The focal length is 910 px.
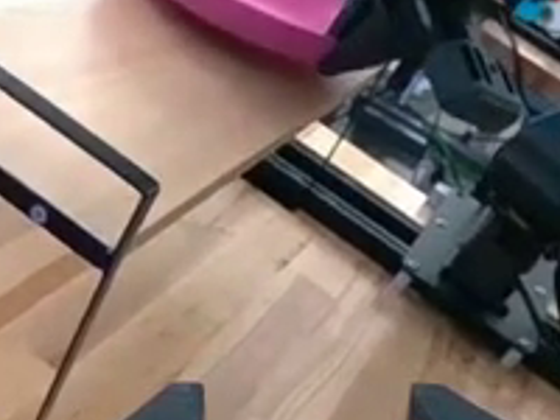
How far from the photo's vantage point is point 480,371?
27.96 inches

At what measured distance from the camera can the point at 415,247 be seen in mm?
762

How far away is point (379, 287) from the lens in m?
0.739

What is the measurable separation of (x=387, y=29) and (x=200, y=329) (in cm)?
22.0

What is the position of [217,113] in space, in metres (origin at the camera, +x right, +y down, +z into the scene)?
(-0.035, -0.052, 0.495)

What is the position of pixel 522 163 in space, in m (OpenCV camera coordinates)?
(0.181, -0.034, 0.693)

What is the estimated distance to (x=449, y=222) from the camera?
772 millimetres

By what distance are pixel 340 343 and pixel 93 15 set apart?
285 mm

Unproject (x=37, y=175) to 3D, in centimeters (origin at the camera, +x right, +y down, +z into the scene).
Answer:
(-9.8, -1.4, 36.5)

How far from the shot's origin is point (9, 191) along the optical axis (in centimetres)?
35.9

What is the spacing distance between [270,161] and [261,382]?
0.838 ft

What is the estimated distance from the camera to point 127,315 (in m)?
0.558

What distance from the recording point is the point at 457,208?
0.771 meters

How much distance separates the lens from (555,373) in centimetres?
74.9

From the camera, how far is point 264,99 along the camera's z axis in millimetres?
539

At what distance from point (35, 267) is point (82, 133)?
23.1 cm

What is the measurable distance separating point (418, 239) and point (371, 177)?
0.115 m
